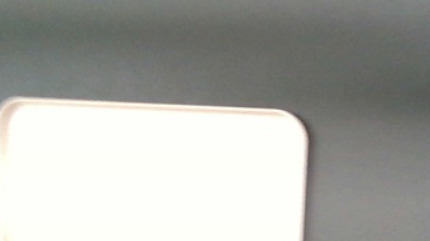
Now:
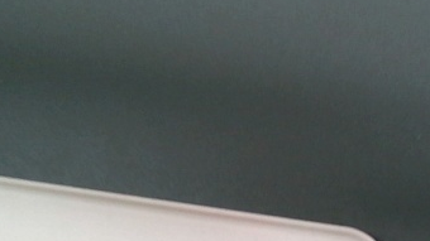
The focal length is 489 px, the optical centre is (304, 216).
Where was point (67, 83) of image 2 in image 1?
[105, 37]
